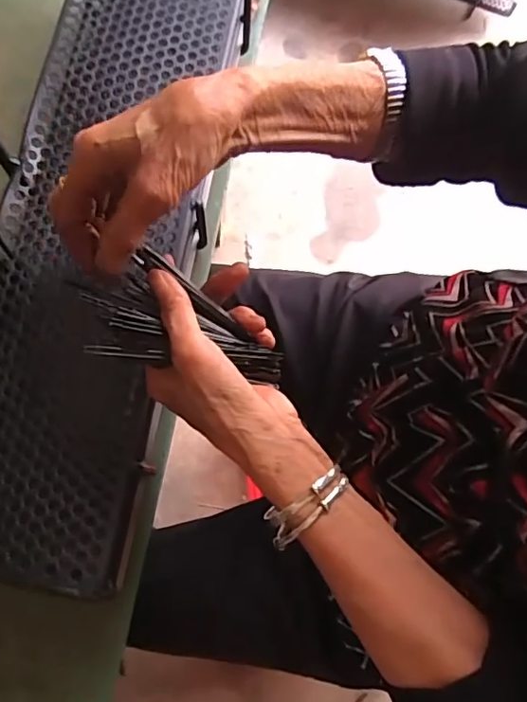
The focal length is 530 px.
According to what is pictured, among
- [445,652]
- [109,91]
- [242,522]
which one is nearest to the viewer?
[445,652]

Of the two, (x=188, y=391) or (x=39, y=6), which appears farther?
(x=39, y=6)

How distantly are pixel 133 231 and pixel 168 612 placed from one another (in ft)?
1.178

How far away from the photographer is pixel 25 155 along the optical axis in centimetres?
41.5

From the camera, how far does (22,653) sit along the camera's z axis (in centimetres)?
39.2

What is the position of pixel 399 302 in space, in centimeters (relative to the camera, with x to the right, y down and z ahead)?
(12.9, -4.5, 52.7)

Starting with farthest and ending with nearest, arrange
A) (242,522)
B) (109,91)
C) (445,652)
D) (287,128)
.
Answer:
(242,522) > (109,91) > (287,128) > (445,652)

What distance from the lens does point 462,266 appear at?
1.172 m

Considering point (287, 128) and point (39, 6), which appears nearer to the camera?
point (287, 128)

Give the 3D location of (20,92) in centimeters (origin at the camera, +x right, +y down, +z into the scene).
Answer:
(-25.1, -26.5, 54.6)

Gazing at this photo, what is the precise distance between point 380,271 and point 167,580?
0.893 metres

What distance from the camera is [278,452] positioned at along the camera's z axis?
303 mm

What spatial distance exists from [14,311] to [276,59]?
1.220 meters

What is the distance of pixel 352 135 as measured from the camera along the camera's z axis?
36.0 centimetres

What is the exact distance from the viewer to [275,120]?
0.328 metres

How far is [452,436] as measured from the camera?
1.215ft

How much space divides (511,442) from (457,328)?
0.152 m

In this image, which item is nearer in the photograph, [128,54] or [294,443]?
[294,443]

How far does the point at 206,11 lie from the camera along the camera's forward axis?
18.70 inches

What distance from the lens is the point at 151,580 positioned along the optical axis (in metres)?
0.487

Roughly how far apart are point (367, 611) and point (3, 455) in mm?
258

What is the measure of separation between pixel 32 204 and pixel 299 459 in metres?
0.286

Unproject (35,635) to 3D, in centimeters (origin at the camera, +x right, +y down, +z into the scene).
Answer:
(-18.1, 22.6, 39.5)
